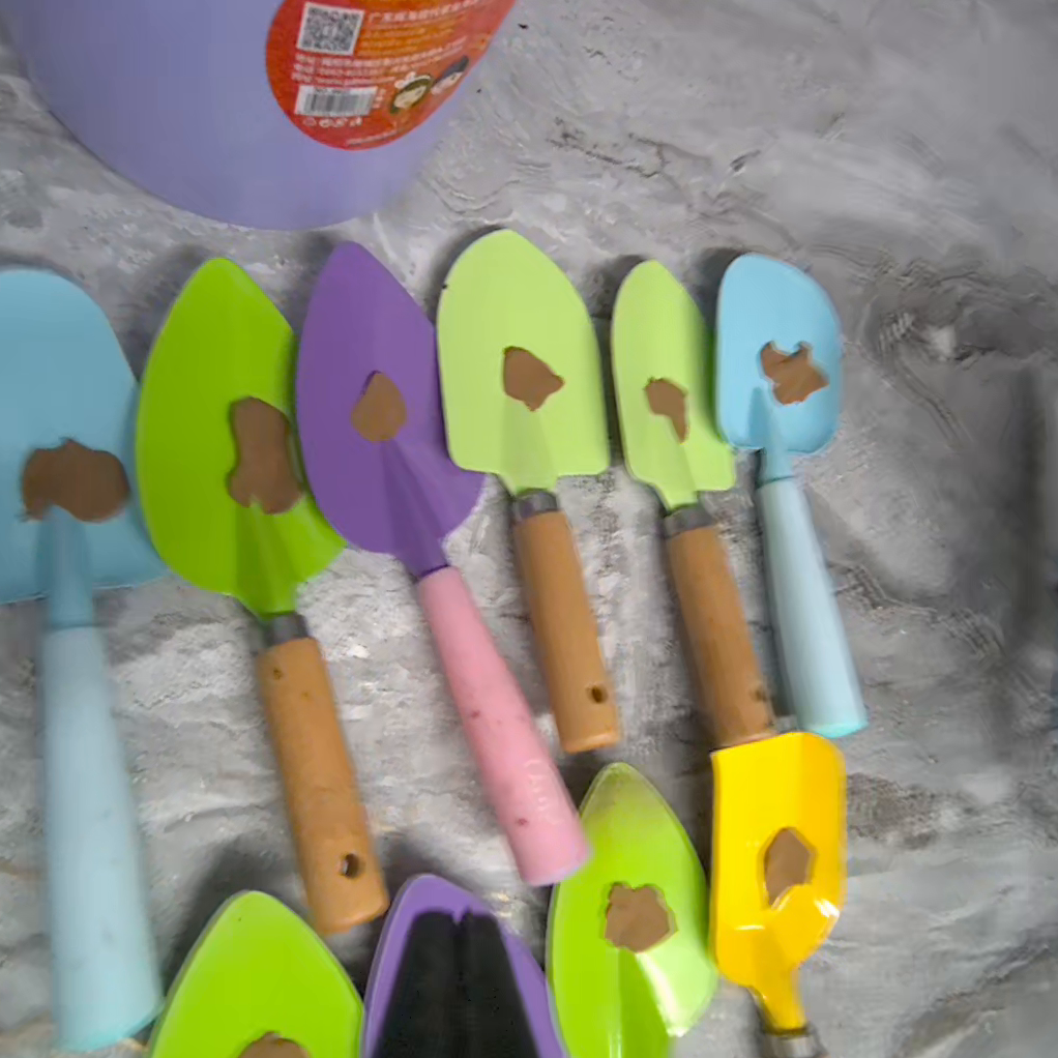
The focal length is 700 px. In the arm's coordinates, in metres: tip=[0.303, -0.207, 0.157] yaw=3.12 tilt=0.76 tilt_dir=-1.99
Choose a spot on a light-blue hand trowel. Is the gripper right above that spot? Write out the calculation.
Light-blue hand trowel: at (29, 527)
Spot straight below the gripper: (328, 837)
Error right in the picture ≈ -0.091 m
Error up in the picture ≈ 0.086 m
Picture right, in the arm's axes = (cos(yaw), sin(yaw)) = (cos(3.12), sin(3.12)) = (-1.000, 0.022)
Picture up, in the arm's axes = (-sin(yaw), cos(yaw)) = (-0.022, -1.000)
Move = error right * picture right + error up * picture up = -0.091 * (-1.000, 0.022) + 0.086 * (-0.022, -1.000) = (0.089, -0.088) m
Target = tip + move = (0.303, -0.207) + (0.089, -0.088) = (0.392, -0.295) m
Length of the move = sqrt(0.089^2 + (-0.088)^2) = 0.125 m
Lined up (within 0.02 m)? 0.125 >= 0.02, so no
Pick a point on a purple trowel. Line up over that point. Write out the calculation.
Purple trowel: at (394, 492)
Spot straight below the gripper: (328, 837)
Error right in the picture ≈ 0.023 m
Error up in the picture ≈ 0.108 m
Picture right, in the arm's axes = (cos(yaw), sin(yaw)) = (cos(3.12), sin(3.12)) = (-1.000, 0.022)
Picture up, in the arm's axes = (-sin(yaw), cos(yaw)) = (-0.022, -1.000)
Move = error right * picture right + error up * picture up = 0.023 * (-1.000, 0.022) + 0.108 * (-0.022, -1.000) = (-0.025, -0.107) m
Target = tip + move = (0.303, -0.207) + (-0.025, -0.107) = (0.278, -0.314) m
Length of the move = sqrt((-0.025)^2 + (-0.107)^2) = 0.110 m
Lined up before moving (within 0.02 m)? 0.110 >= 0.02, so no
